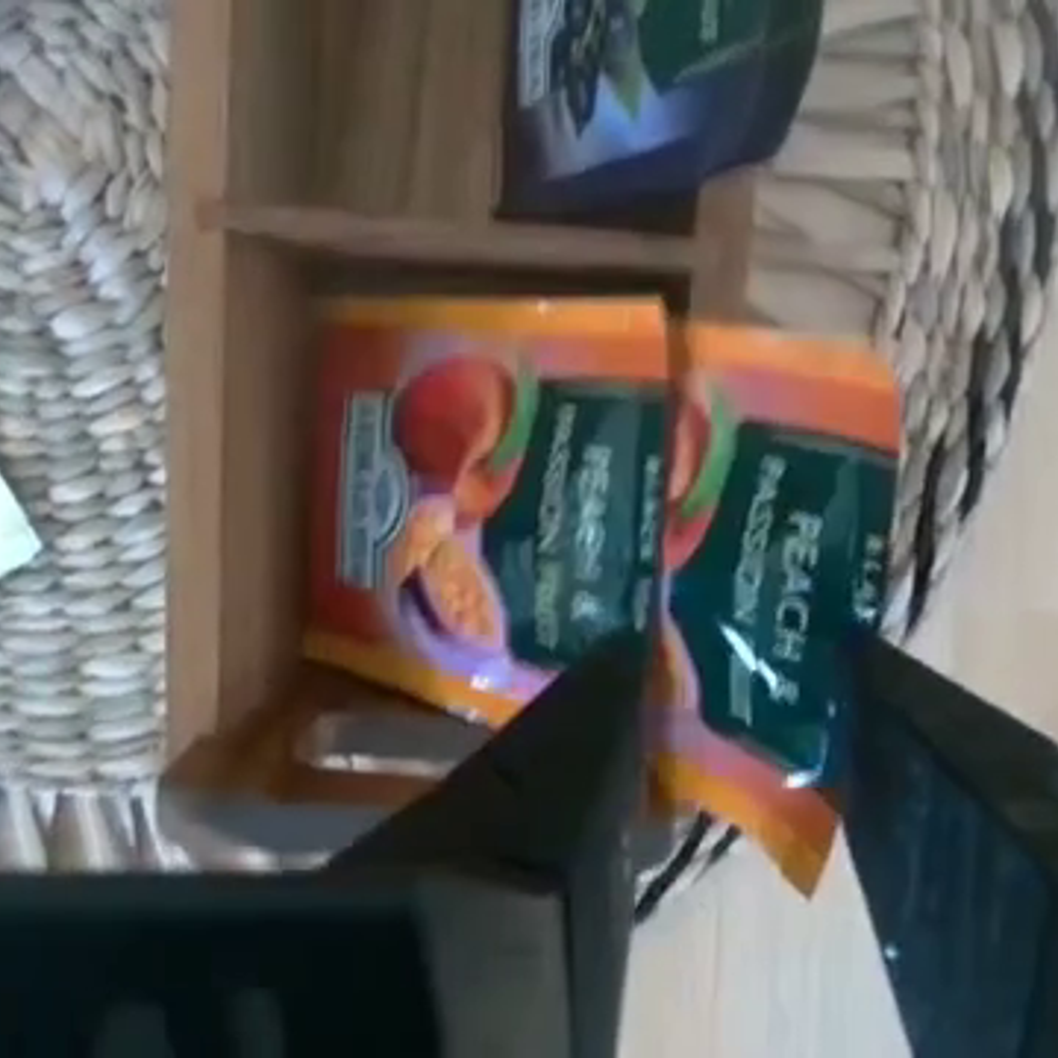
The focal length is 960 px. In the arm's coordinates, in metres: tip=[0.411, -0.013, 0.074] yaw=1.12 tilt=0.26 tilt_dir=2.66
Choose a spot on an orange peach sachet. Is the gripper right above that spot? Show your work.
Orange peach sachet: at (759, 601)
Spot straight below the gripper: (729, 692)
Gap right in the picture ≈ 0.004 m
Gap up in the picture ≈ 0.010 m
Picture right, in the arm's axes = (cos(yaw), sin(yaw)) = (cos(1.12), sin(1.12)) = (0.436, 0.900)
Picture up, in the arm's axes = (-sin(yaw), cos(yaw)) = (-0.900, 0.436)
Move = gap right · picture right + gap up · picture up = 0.004 · (0.436, 0.900) + 0.010 · (-0.900, 0.436) = (-0.007, 0.008) m
Target = tip + move = (0.411, -0.013) + (-0.007, 0.008) = (0.404, -0.005) m
Length of the move = √((-0.007)² + 0.008²) = 0.011 m
Lined up (within 0.02 m)? 0.011 < 0.02, so yes
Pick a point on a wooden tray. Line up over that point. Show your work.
Wooden tray: at (201, 442)
Spot straight below the gripper: (729, 692)
Gap right in the picture ≈ -0.073 m
Gap up in the picture ≈ 0.028 m
Picture right, in the arm's axes = (cos(yaw), sin(yaw)) = (cos(1.12), sin(1.12)) = (0.436, 0.900)
Picture up, in the arm's axes = (-sin(yaw), cos(yaw)) = (-0.900, 0.436)
Move = gap right · picture right + gap up · picture up = -0.073 · (0.436, 0.900) + 0.028 · (-0.900, 0.436) = (-0.057, -0.053) m
Target = tip + move = (0.411, -0.013) + (-0.057, -0.053) = (0.354, -0.066) m
Length of the move = √((-0.057)² + (-0.053)²) = 0.078 m
Lined up already (within 0.02 m)? 0.078 ≥ 0.02, so no
